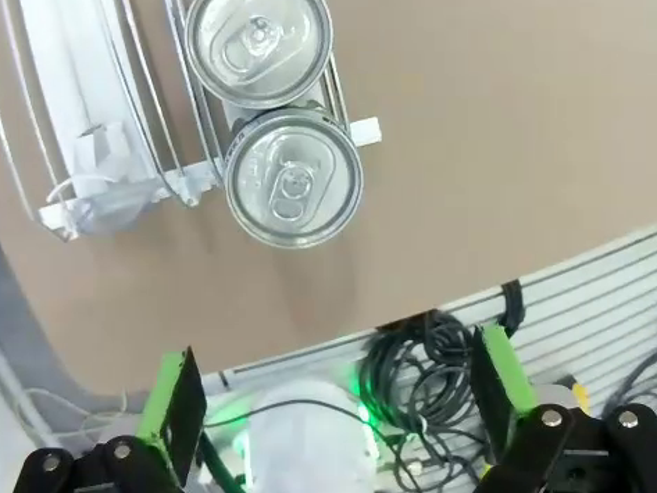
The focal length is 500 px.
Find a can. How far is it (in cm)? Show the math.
Position in the image: (259, 24)
Edges: (186, 36), (332, 36)
Size in pixels = 332 - 186 = 146 px
Actual size ≈ 5.5 cm
Depth = focal length * actual size / size in pixels = 500 * 5.5 / 146 = 18.8 cm
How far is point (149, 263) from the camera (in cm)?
35.5
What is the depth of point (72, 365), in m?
0.38
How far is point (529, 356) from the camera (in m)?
0.61
